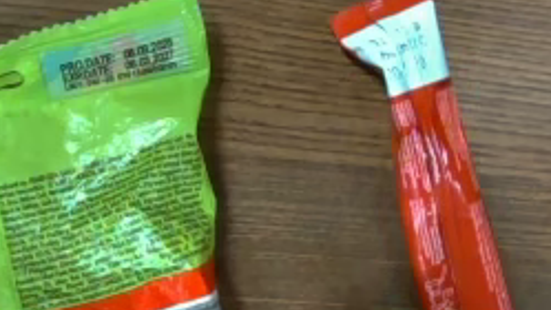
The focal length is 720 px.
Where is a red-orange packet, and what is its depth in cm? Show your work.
Position in the image: (386, 29)
Endpoints: (405, 230), (483, 205)
Apparent size = sqrt((483 - 405)^2 + (230 - 205)^2) = 82 px
Actual size ≈ 2.7 cm
Distance from the camera = focal length * actual size / apparent size = 720 * 2.7 / 82 = 23.7 cm
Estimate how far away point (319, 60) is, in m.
0.232
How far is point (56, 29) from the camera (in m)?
0.189
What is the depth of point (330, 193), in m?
0.233
